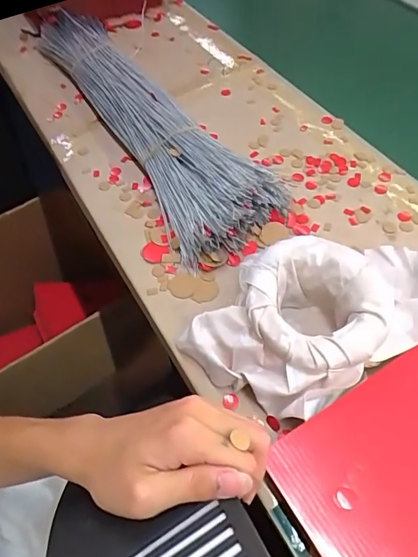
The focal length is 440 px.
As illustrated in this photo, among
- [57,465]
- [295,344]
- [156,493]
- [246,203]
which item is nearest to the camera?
[156,493]

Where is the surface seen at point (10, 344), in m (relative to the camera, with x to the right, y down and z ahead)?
(-0.485, 0.160, 1.073)

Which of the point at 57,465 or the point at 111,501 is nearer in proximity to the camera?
the point at 111,501

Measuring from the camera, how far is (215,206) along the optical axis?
45.9cm

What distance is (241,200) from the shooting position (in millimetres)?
453

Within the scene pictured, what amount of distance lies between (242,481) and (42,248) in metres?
0.90

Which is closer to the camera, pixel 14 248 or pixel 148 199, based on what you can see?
pixel 148 199

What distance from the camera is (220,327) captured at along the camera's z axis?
1.249 feet

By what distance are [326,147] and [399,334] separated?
279 mm

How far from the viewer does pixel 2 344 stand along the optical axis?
107.3 cm

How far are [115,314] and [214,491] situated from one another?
32.38 inches

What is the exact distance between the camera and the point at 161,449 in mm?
253

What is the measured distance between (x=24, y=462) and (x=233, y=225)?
0.914ft

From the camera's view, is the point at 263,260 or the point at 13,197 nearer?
the point at 263,260

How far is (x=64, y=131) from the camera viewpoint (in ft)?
2.00

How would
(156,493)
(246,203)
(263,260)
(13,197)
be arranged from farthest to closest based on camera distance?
(13,197) > (246,203) > (263,260) > (156,493)

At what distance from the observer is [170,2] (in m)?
0.83

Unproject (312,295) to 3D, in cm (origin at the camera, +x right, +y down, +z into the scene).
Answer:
(9.3, 1.5, 39.0)

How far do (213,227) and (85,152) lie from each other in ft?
0.78

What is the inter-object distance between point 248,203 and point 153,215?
0.11 meters

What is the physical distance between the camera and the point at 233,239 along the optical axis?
1.474 feet

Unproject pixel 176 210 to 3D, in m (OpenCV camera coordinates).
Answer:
(-0.036, -0.074, 0.476)

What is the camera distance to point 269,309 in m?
0.35
